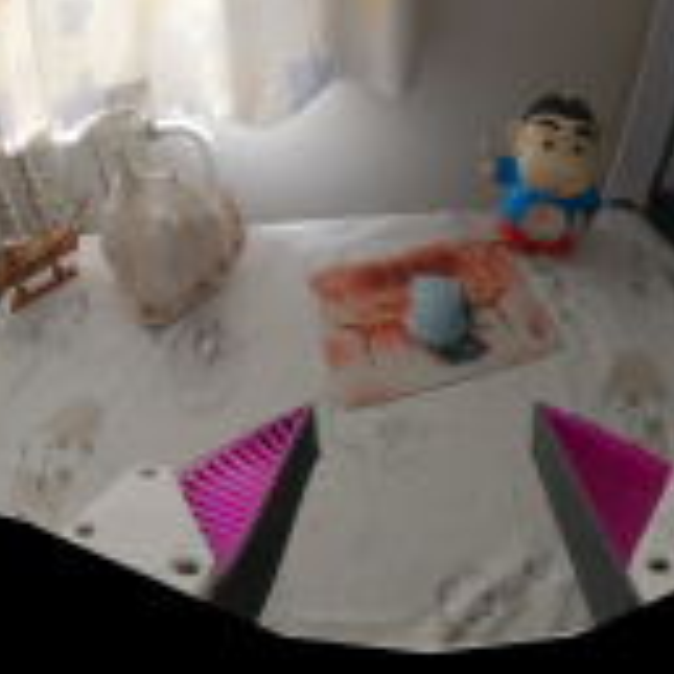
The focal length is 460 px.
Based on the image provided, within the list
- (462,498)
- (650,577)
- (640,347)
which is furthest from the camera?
(640,347)

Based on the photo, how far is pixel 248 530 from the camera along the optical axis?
0.312ft

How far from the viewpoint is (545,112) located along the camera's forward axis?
436mm

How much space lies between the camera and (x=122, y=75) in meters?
0.650

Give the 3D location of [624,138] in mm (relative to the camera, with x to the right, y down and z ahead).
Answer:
(570, -382, 719)

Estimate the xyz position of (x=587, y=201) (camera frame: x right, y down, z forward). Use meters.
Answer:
(0.313, -0.163, 0.494)

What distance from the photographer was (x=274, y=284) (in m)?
0.567

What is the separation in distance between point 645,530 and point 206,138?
807 millimetres

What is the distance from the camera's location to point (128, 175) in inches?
18.04

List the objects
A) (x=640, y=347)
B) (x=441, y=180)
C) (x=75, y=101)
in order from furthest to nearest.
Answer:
(x=441, y=180), (x=75, y=101), (x=640, y=347)

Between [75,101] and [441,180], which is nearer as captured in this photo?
[75,101]

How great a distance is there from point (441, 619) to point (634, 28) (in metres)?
0.947

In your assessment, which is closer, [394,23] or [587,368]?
[587,368]

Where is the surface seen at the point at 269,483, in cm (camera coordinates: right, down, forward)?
(-1.9, 3.9, 11.5)

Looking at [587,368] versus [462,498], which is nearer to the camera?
[462,498]

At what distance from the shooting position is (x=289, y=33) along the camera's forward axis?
0.522 meters

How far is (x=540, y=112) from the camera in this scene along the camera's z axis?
0.440 m

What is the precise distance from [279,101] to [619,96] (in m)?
0.656

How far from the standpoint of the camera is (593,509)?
89mm

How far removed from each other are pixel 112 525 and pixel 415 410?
0.387 metres

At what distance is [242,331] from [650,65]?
832 millimetres

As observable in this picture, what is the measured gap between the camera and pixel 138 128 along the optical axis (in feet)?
2.223

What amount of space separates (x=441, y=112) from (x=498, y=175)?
0.927 feet
